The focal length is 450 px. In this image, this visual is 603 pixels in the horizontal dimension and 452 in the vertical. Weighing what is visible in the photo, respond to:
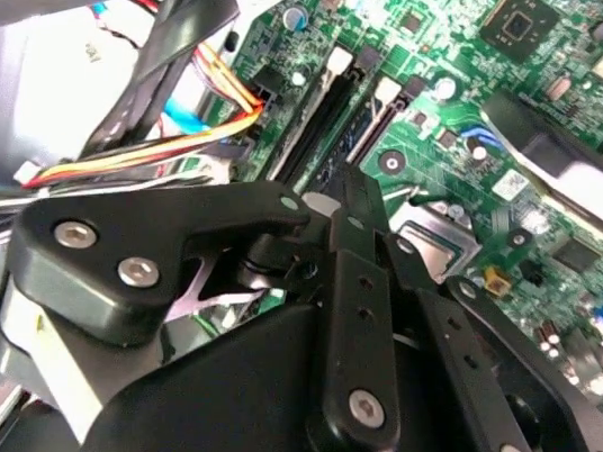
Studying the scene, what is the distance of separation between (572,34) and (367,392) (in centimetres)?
16.3

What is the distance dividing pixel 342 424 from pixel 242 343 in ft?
0.074

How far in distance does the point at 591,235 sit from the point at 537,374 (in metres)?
0.141

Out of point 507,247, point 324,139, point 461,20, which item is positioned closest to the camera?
point 461,20

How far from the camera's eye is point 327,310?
8.5 centimetres

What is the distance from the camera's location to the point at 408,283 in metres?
0.113

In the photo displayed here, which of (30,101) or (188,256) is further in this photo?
(30,101)

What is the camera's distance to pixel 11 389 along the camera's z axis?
8.50 inches

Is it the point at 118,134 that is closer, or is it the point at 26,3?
the point at 26,3

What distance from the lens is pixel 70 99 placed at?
21.5 centimetres

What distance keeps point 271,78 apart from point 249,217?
0.280 feet

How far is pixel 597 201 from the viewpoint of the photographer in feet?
0.399

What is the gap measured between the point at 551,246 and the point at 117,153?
0.197m

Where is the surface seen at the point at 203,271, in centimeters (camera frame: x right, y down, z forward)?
(-2.3, 1.1, 10.4)

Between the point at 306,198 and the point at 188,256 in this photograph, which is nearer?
the point at 188,256

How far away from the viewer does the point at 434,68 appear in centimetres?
17.4

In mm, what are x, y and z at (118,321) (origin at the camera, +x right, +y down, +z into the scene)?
(-29, 15, 71)

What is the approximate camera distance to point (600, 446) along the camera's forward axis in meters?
0.084

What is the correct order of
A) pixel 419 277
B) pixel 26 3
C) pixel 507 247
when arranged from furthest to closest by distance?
pixel 507 247 > pixel 419 277 > pixel 26 3

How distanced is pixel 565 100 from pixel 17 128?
0.256m

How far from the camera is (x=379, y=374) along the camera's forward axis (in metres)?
0.072

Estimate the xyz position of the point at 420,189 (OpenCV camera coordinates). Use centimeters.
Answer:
(5.4, -1.7, 20.1)

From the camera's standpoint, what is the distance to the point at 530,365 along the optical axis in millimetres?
101
